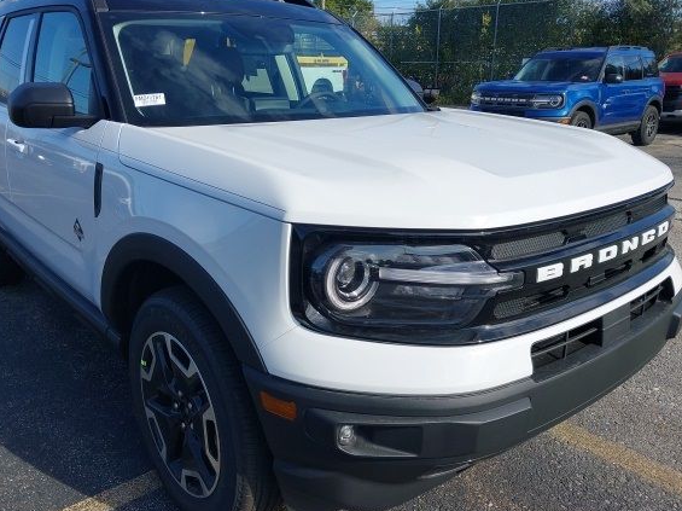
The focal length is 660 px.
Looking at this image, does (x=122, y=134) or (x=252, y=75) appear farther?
(x=252, y=75)

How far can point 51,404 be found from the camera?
323 centimetres

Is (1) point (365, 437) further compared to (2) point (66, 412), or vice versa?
(2) point (66, 412)

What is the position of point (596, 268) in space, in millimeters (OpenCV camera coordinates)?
(798, 41, 2086)

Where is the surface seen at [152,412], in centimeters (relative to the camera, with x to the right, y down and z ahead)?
(-72, 60, 252)

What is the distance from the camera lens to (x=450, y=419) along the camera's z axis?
1.77 meters

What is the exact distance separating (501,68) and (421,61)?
11.2 feet

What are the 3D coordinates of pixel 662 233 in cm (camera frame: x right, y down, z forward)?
(119, -8, 249)

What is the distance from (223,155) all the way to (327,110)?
3.69 feet

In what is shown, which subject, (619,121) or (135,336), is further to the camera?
(619,121)

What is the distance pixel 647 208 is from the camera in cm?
241

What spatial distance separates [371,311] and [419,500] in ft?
3.60

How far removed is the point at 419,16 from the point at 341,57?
71.8 ft

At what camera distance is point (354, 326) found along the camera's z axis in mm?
1800

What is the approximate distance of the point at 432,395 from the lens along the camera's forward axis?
1.76 metres

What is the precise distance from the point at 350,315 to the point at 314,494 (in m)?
0.54

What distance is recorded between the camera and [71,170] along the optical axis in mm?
2812

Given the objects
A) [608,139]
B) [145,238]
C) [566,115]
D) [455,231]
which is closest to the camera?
[455,231]

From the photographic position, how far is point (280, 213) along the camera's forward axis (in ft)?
5.90

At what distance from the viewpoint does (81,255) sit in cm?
290

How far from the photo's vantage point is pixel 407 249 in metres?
1.79

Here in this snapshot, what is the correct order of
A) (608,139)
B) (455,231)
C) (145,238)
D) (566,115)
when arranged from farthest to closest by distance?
(566,115)
(608,139)
(145,238)
(455,231)

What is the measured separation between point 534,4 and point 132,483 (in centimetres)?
2062
